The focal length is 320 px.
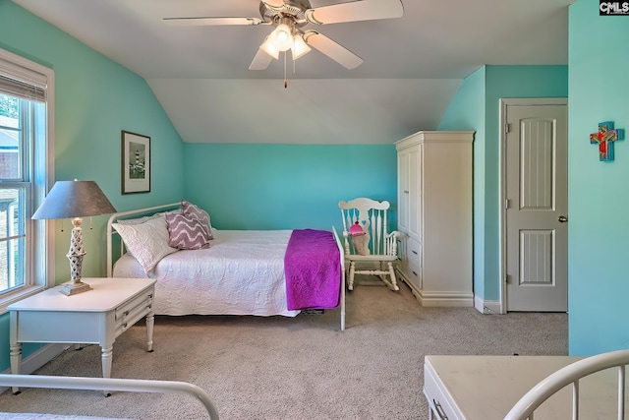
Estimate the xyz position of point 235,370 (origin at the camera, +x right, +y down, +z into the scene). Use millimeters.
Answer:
(-531, 1075, 2166)

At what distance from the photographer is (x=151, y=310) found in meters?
2.38

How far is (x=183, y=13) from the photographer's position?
215 centimetres

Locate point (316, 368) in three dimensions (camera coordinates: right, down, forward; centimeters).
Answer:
(2, 107, 219)

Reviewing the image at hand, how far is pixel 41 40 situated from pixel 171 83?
4.78ft

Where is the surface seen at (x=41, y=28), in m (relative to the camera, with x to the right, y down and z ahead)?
(-1.84, -1.23, 2.18)

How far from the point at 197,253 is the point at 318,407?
1.71 meters

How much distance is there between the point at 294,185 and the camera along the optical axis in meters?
4.53

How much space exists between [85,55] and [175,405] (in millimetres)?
2671

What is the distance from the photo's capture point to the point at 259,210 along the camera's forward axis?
180 inches

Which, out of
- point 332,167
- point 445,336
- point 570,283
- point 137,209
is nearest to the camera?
point 570,283

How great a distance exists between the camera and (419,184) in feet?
11.2

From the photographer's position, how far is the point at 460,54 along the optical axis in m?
2.81

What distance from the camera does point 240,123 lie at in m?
4.18

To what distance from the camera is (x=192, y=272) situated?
2711 millimetres

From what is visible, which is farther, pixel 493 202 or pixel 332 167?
pixel 332 167

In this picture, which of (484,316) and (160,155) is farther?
(160,155)

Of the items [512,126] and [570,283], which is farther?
[512,126]

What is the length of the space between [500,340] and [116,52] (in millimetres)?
3991

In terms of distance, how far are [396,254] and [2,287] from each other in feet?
12.5

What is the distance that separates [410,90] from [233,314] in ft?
9.85

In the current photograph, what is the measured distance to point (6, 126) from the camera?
203cm

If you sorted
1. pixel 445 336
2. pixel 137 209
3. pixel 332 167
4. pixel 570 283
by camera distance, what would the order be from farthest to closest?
pixel 332 167, pixel 137 209, pixel 445 336, pixel 570 283
